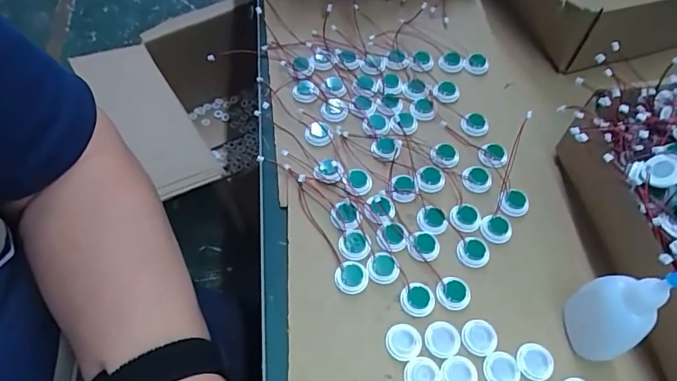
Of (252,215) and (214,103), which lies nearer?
(252,215)

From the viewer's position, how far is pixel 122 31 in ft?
4.849

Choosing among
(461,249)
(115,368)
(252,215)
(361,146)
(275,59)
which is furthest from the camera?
(252,215)

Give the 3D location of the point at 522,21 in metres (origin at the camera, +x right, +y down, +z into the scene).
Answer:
(0.175, -0.161, 0.445)

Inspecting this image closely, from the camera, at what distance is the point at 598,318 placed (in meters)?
0.277

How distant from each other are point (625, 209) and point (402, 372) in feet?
0.799

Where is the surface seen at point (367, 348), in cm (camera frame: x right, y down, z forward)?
(1.9, 10.2, 30.2)

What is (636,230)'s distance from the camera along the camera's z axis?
39.1 cm

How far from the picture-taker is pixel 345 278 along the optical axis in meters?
0.323

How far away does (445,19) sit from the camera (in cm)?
46.5

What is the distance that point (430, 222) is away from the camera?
1.134 ft

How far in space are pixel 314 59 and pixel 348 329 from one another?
243mm

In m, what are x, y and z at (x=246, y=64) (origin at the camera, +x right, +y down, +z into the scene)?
(-0.237, -0.324, 1.200)

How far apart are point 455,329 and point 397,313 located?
0.128 ft

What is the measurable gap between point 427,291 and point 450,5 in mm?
313

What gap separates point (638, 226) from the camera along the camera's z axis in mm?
390

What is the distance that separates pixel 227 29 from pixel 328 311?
103.9 cm

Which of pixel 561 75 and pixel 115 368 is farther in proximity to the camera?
pixel 561 75

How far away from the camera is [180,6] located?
1581mm

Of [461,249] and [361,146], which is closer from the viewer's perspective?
[461,249]

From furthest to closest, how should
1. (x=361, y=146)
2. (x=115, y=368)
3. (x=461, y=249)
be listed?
1. (x=361, y=146)
2. (x=461, y=249)
3. (x=115, y=368)

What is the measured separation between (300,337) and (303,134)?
0.163 metres

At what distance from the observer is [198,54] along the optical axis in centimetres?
143.0
